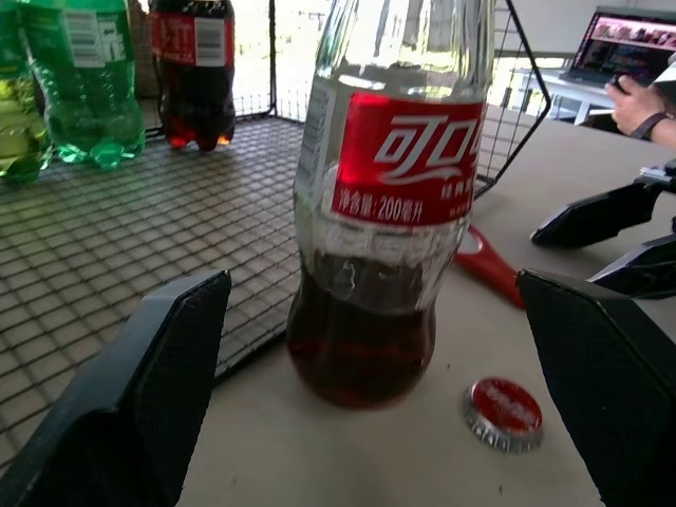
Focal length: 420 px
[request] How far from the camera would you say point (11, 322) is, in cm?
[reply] 16.6 cm
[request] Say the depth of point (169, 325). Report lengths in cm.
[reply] 6.9 cm
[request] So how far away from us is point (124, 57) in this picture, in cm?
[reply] 27.7 cm
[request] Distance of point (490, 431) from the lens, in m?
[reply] 0.147 m
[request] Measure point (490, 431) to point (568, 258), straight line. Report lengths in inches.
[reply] 6.4 in
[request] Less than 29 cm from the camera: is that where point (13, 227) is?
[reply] yep
